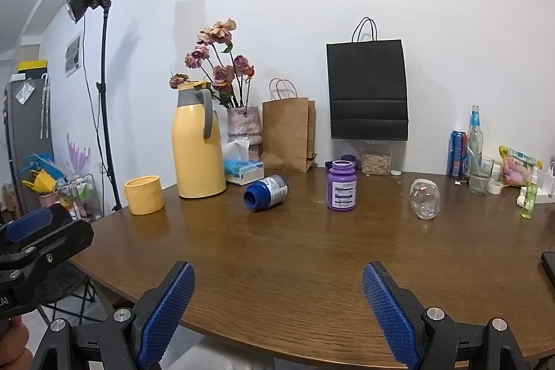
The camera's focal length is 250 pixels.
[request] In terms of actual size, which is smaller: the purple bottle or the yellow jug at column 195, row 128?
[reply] The purple bottle
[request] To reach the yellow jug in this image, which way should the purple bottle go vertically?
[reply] Up
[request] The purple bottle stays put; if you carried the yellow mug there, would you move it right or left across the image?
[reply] Right
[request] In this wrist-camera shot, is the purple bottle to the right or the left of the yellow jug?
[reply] Right
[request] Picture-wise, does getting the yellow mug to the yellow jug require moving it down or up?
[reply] Up
